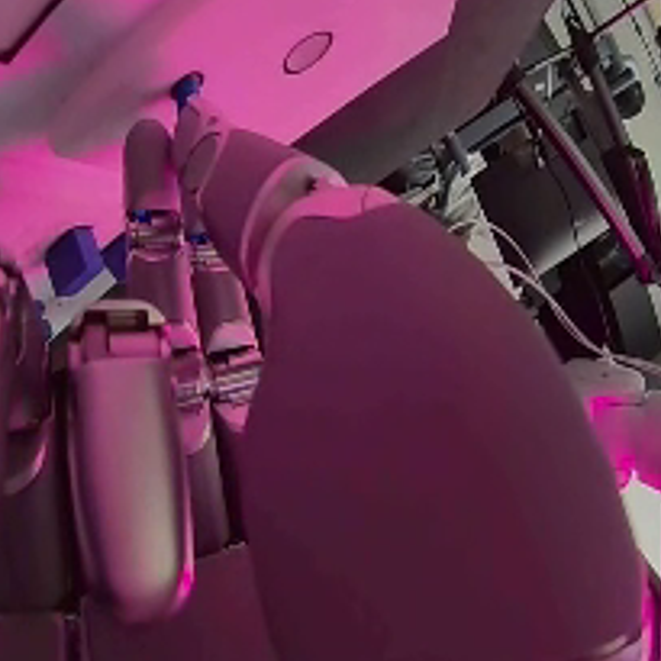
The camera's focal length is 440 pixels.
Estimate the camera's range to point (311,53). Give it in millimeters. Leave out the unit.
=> 156
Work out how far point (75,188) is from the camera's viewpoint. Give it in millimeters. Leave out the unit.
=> 139
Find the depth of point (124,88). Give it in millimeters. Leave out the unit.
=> 109
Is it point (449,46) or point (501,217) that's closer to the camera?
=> point (449,46)
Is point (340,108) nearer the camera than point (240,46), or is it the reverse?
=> point (240,46)
